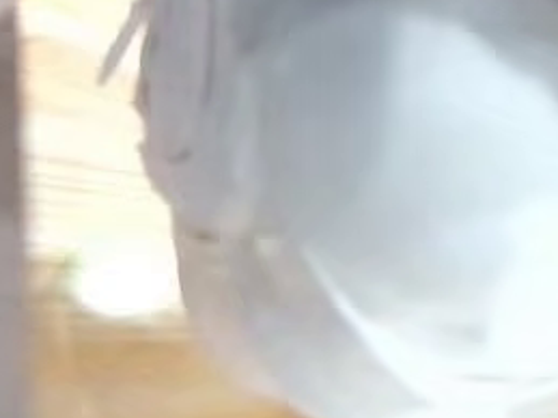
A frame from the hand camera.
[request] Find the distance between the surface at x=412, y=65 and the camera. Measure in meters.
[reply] 0.066
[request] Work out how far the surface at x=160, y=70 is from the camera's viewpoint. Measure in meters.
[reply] 0.088
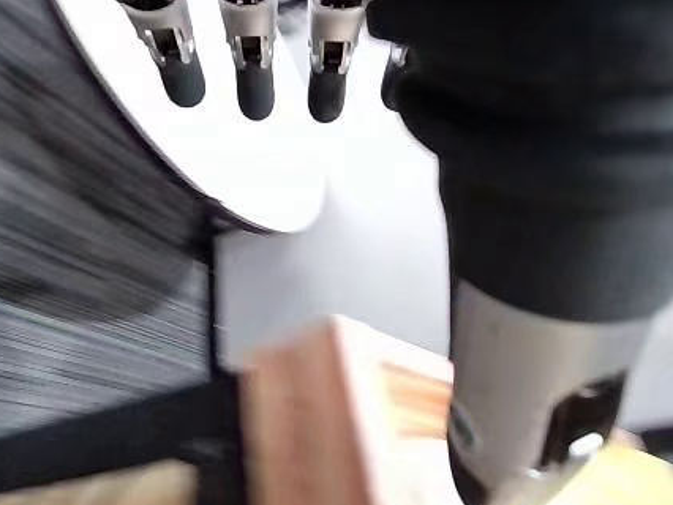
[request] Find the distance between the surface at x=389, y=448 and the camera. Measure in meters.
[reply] 0.210
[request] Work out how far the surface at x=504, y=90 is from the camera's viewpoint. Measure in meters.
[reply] 0.063
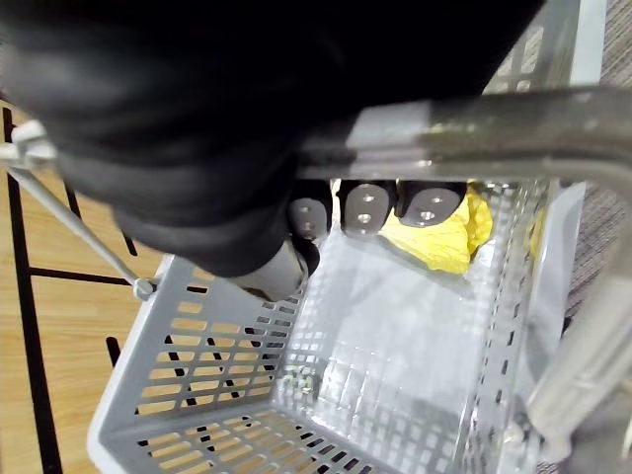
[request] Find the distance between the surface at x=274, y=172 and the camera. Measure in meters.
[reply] 0.062
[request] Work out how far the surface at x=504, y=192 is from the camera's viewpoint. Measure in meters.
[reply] 0.318
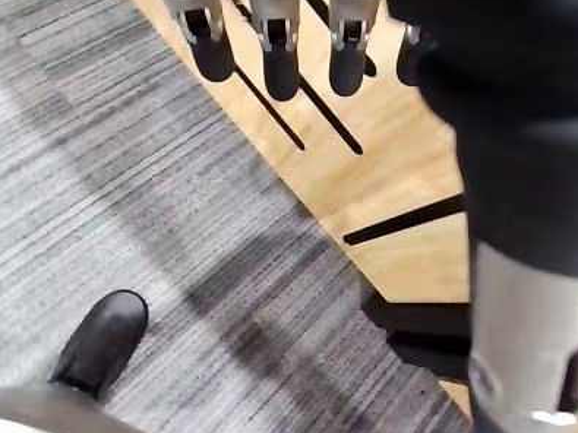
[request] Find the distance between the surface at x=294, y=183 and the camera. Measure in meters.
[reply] 0.587
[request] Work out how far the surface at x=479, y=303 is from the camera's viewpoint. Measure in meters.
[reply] 0.088
